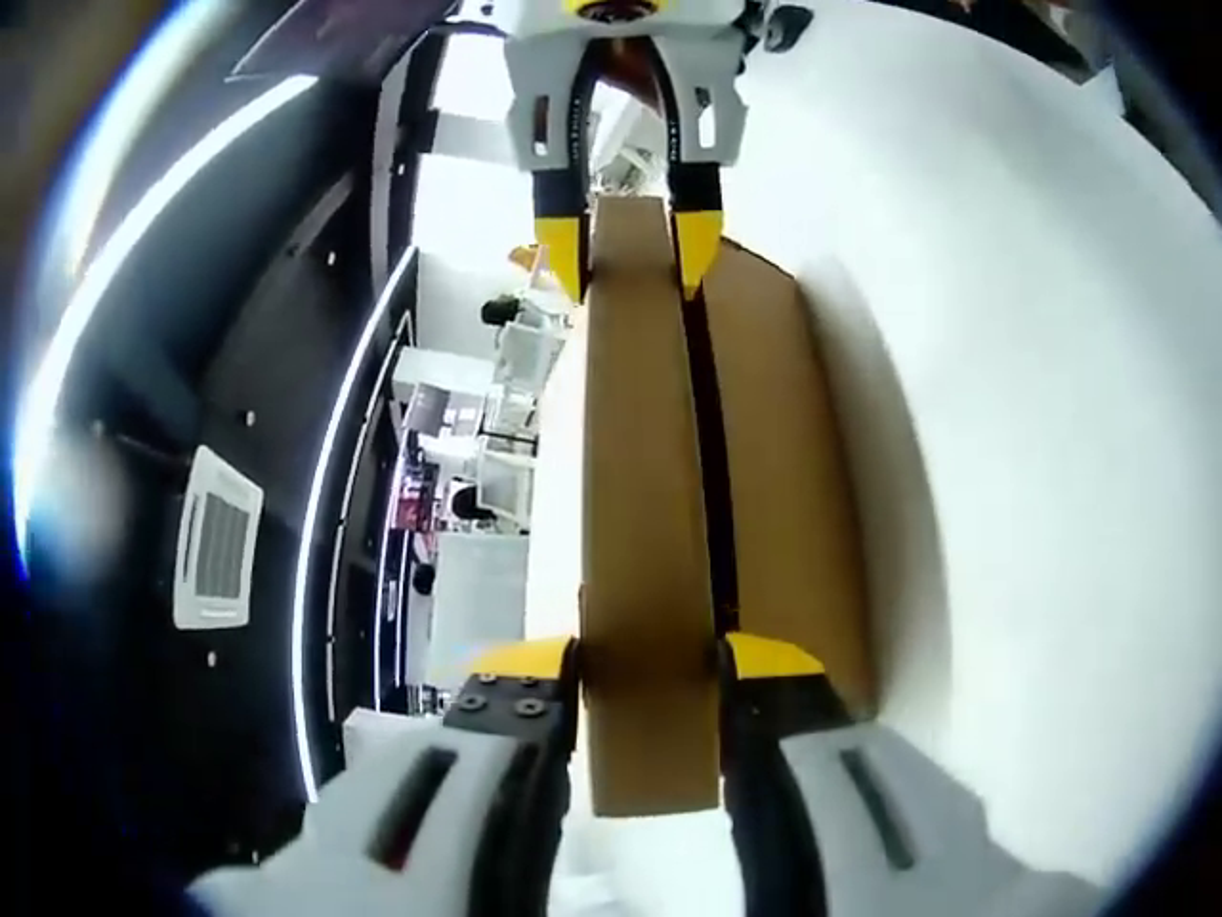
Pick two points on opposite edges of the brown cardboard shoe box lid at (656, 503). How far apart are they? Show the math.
Physical size ≈ 4.0 cm
Edge pixels: (583, 508), (703, 501)
Size in pixels = sqrt((703 - 583)^2 + (508 - 501)^2) = 120 px
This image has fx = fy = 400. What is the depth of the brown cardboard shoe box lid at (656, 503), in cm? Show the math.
Distance from the camera = focal length * physical size / size in pixels = 400 * 4.0 / 120 = 13.3 cm
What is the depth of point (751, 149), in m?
0.33
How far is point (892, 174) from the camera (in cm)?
17.2
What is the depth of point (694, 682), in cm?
10.9
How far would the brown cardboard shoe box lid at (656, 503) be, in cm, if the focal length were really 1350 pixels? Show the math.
Distance from the camera = focal length * physical size / size in pixels = 1350 * 4.0 / 120 = 45.0 cm
